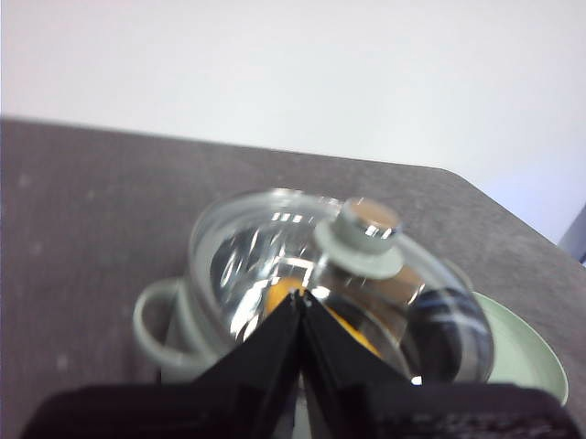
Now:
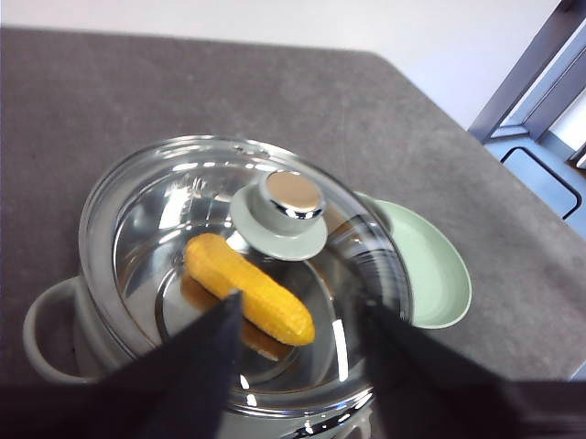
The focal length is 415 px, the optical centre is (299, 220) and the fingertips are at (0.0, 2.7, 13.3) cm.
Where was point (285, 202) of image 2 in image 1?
[367, 218]
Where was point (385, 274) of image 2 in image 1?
[465, 329]
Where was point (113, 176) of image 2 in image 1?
[216, 211]
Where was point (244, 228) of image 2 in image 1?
[330, 245]
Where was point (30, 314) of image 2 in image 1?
[140, 302]
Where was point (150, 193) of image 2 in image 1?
[246, 234]
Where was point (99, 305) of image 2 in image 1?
[199, 291]
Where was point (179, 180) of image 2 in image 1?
[270, 232]
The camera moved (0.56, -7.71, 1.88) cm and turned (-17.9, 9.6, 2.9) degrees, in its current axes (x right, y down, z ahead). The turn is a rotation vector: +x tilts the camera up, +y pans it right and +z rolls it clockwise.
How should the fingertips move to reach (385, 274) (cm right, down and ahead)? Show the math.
Match in image 1: (465, 329)
Lens distortion: small
Without the rotation = (465, 329) rotated by (17.9, -9.6, -2.9) degrees = (387, 188)
Disparity in y = 188 - 274 = -86 px
Pixels from centre = 188 - 220 = -32 px
Depth = (focal length · move down - pixels from centre · move ahead) / disparity = (415 · (-7.71) - (-32) · 1.88) / (-86) = (-3199.65 - (-60.16)) / (-86) = -3139.49 / (-86) = 36.5 cm
Right of the camera = (x - centre x) · depth / focal length = (385 - 299) · 36.5 / 415 = 7.6 cm
Down from the camera = (y - centre y) · depth / focal length = (274 - 220) · 36.5 / 415 = 4.7 cm
From the fingertips = (right, down, depth) - fingertips = (7.6, 4.7, 36.5) - (0.0, 2.7, 13.3) = (7.6, 2.0, 23.2) cm
Between the fingers? no
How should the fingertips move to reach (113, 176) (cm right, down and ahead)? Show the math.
Match in image 1: (216, 211)
Lens distortion: small
Without the rotation = (216, 211) rotated by (17.9, -9.6, -2.9) degrees = (129, 78)
Disparity in y = 78 - 176 = -98 px
Pixels from centre = 78 - 220 = -142 px
Depth = (focal length · move down - pixels from centre · move ahead) / disparity = (415 · (-7.71) - (-142) · 1.88) / (-98) = (-3199.65 - (-266.96)) / (-98) = -2932.69 / (-98) = 29.9 cm
Right of the camera = (x - centre x) · depth / focal length = (113 - 299) · 29.9 / 415 = -13.4 cm
Down from the camera = (y - centre y) · depth / focal length = (176 - 220) · 29.9 / 415 = -3.2 cm
From the fingertips = (right, down, depth) - fingertips = (-13.4, -3.2, 29.9) - (0.0, 2.7, 13.3) = (-13.4, -5.9, 16.6) cm
Between the fingers? no
